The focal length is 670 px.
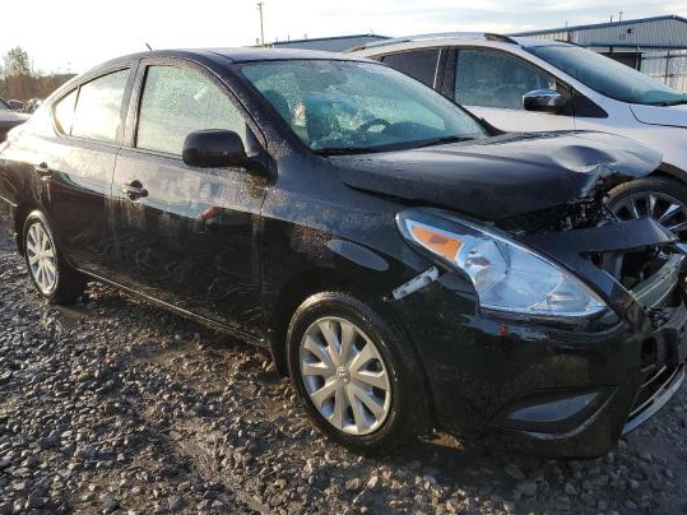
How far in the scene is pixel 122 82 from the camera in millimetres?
4088

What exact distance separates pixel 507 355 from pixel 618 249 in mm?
631

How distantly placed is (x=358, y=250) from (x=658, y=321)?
118 centimetres

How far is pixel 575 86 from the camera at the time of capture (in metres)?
5.49

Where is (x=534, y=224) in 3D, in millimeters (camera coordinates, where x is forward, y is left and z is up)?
(2545, -717, 122)

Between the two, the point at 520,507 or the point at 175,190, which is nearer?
the point at 520,507

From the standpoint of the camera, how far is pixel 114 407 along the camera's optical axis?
11.2 feet

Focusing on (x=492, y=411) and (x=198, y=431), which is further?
(x=198, y=431)

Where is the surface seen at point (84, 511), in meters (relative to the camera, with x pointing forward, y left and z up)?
(2.61, 1.01, -0.99)

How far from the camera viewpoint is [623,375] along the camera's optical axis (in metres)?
2.38

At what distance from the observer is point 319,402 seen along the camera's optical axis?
9.78 feet

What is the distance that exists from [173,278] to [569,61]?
397cm

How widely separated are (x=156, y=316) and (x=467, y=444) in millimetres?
2572

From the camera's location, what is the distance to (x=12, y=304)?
5.12 metres

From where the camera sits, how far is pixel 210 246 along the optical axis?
3341 mm

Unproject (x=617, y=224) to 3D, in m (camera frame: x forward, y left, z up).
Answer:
(2.71, -1.09, 0.13)

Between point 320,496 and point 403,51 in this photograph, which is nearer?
point 320,496

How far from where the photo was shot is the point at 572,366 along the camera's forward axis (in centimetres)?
235

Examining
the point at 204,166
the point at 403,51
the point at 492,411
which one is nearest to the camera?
the point at 492,411

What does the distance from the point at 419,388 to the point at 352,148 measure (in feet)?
3.88

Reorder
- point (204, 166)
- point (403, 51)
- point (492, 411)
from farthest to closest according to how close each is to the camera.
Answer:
point (403, 51) > point (204, 166) > point (492, 411)

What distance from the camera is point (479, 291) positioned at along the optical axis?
2411 millimetres

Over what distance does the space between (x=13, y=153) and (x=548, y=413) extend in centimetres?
430
